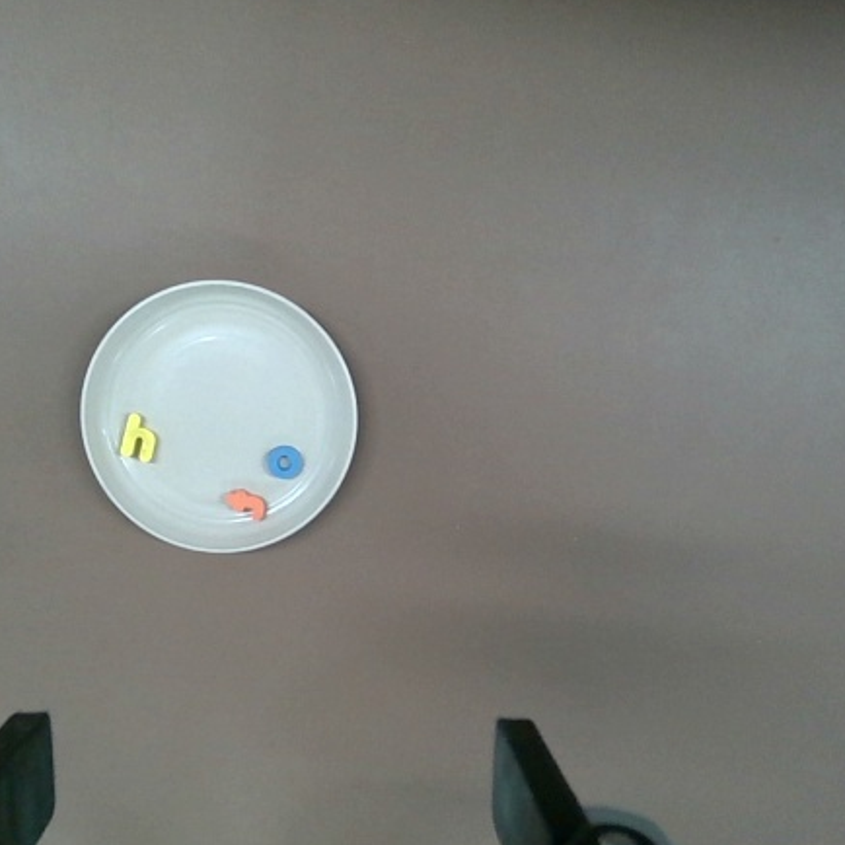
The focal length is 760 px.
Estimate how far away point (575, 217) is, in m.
0.54
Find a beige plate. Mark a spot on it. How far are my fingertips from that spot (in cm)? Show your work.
Where the fingertips would meet: at (280, 734), depth ≈ 16.4 cm
Beige plate: at (215, 351), depth ≈ 55.3 cm
Forward = object depth - fingertip depth = 55.3 - 16.4 = 38.9 cm
Right of the fingertips ≈ -7.3 cm
Down from the fingertips ≈ -14.0 cm
Distance = √(forward² + right² + down²) = √(38.9² + (-7.3)² + (-14.0)²) = 42.0 cm
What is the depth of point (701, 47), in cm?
52.4
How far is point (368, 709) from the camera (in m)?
0.61
